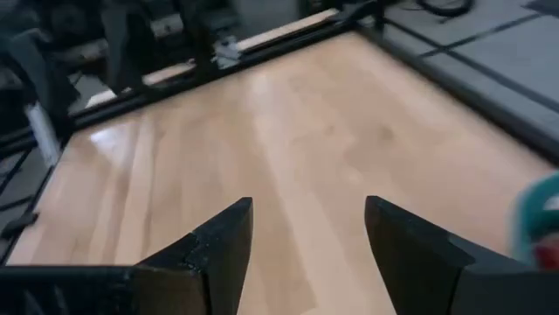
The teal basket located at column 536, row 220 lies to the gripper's right.
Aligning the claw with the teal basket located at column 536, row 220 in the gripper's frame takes 6 inches to the right and 2 inches down.
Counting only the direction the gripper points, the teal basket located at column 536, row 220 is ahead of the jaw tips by 3 inches.
